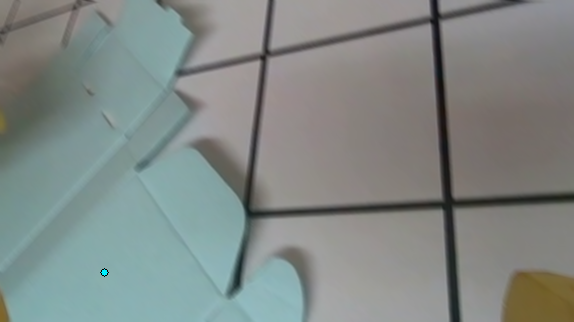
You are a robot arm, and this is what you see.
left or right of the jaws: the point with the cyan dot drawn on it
Left

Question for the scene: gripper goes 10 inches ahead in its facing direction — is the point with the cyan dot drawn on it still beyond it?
No

